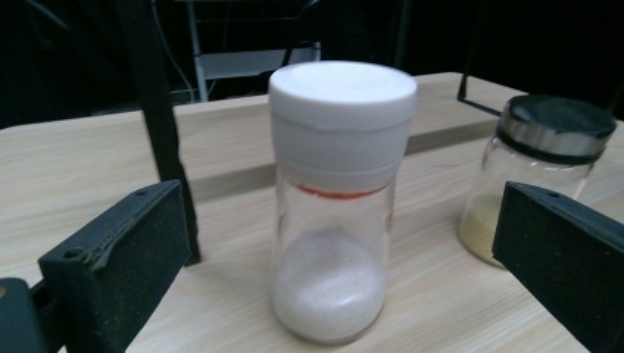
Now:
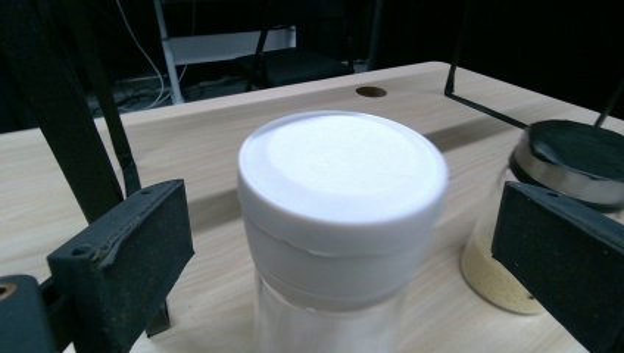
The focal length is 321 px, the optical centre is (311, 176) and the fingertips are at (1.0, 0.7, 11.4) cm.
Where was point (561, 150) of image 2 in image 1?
[535, 113]
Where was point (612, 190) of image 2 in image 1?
[581, 142]
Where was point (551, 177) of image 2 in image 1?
[528, 136]
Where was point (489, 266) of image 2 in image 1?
[480, 225]
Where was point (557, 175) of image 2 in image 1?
[533, 134]
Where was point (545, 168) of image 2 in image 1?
[522, 127]
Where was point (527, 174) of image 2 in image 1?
[510, 137]
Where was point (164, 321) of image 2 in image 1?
[196, 257]
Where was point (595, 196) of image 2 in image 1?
[565, 149]
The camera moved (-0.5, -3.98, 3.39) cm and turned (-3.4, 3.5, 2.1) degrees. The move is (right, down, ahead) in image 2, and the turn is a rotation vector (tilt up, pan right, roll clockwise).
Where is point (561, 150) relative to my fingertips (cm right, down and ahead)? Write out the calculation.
Same point in image 1: (535, 113)
Lens distortion: small
Corrected for the turn = (535, 113) rotated by (3.4, -3.5, -2.1) degrees = (507, 88)
Parallax in y = 88 - 150 = -62 px
Pixels from centre = 88 - 176 = -88 px
Depth = (focal length * move down - pixels from centre * move ahead) / parallax = (321 * (-3.98) - (-88) * 3.39) / (-62) = (-1277.58 - (-298.32)) / (-62) = -979.26 / (-62) = 15.8 cm
Right of the camera ~ 12.5 cm
Down from the camera ~ -1.3 cm
Offset = (right, down, depth) - fingertips = (12.5, -1.3, 15.8) - (1.0, 0.7, 11.4) = (11.5, -2.0, 4.4) cm
Would the fingertips close on that exact spot? no
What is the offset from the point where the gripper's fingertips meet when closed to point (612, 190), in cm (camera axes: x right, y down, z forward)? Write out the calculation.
Same point in image 1: (581, 142)
Lens distortion: small
Corrected for the turn = (581, 142) rotated by (3.4, -3.5, -2.1) degrees = (550, 115)
Parallax in y = 115 - 190 = -75 px
Pixels from centre = 115 - 176 = -61 px
Depth = (focal length * move down - pixels from centre * move ahead) / parallax = (321 * (-3.98) - (-61) * 3.39) / (-75) = (-1277.58 - (-206.79)) / (-75) = -1070.79 / (-75) = 14.3 cm
Right of the camera ~ 13.6 cm
Down from the camera ~ 0.6 cm
Offset = (right, down, depth) - fingertips = (13.6, 0.6, 14.3) - (1.0, 0.7, 11.4) = (12.6, -0.1, 2.9) cm
Would the fingertips close on that exact spot? no
